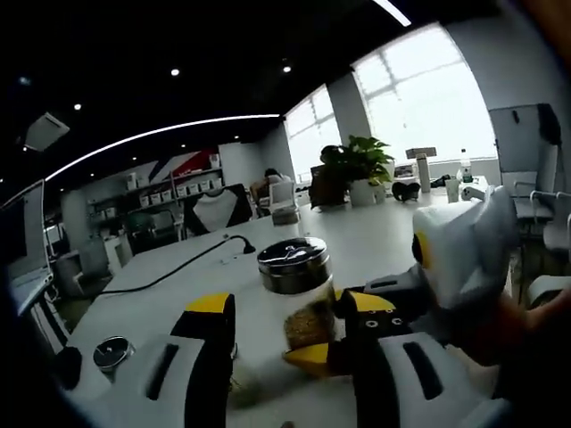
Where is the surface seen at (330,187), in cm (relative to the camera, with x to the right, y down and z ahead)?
(21.7, -13.9, 103.6)

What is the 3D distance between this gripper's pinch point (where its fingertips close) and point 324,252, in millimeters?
34

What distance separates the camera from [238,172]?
16.464 ft

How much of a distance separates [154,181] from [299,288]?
5.472 m

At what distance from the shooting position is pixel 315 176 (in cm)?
112.0

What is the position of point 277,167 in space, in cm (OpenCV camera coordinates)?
(-40.8, -123.3, 500.6)

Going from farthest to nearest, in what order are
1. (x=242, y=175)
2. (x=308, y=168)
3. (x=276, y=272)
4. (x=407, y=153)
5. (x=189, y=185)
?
(x=242, y=175) → (x=189, y=185) → (x=308, y=168) → (x=407, y=153) → (x=276, y=272)

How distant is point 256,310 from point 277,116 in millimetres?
4429

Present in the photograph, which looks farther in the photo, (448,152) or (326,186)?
(448,152)

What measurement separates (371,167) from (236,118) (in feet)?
11.363

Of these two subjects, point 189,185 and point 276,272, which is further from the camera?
point 189,185

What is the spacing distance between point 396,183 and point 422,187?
221mm

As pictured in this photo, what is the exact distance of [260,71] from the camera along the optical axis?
7.954ft

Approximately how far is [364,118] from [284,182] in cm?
153.8

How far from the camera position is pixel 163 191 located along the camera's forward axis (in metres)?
4.043

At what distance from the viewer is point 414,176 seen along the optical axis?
147.3 cm

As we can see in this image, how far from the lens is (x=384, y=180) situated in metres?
0.908

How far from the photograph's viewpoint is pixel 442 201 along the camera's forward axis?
23.30 inches

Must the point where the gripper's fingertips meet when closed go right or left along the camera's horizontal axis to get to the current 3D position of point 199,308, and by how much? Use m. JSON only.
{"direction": "left", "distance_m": 0.045}

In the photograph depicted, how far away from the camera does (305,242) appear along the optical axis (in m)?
0.149

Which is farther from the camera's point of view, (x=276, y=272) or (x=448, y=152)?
(x=448, y=152)

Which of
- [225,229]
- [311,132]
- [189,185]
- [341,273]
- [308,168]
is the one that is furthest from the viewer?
[189,185]

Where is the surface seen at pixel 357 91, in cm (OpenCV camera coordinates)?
(98.6, -182.6, 227.6)

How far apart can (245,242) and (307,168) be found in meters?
3.628

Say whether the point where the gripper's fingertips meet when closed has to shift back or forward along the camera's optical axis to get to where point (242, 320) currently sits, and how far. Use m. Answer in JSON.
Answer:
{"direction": "forward", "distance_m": 0.105}

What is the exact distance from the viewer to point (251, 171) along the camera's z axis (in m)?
5.201

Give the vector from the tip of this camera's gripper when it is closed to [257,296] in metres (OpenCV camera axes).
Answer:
(-0.056, 0.093, 0.169)
